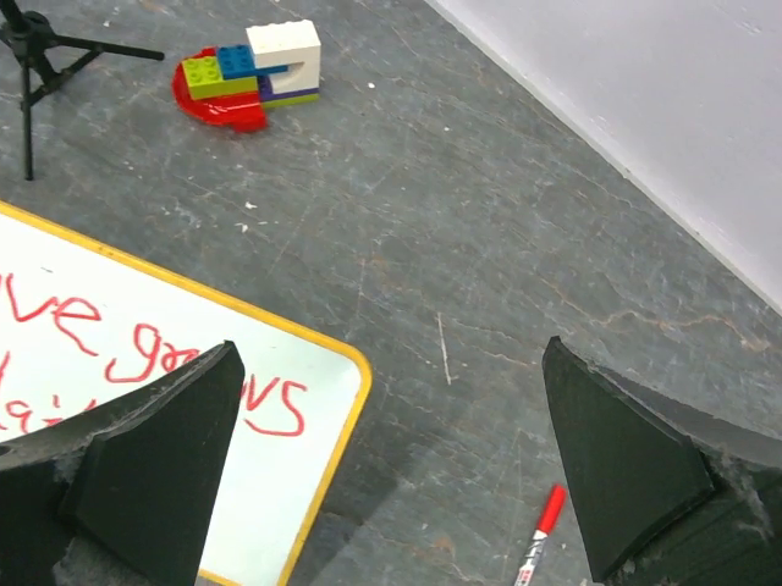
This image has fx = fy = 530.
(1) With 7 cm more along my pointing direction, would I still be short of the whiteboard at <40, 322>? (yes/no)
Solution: yes
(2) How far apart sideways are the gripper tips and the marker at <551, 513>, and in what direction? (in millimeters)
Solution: right: 132 mm
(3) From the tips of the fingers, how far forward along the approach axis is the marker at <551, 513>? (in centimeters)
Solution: ~5.7 cm
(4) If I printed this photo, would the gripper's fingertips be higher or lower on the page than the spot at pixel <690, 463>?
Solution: higher
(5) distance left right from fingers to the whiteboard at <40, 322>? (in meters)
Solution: left: 0.219 m
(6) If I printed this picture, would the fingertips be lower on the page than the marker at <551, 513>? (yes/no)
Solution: no
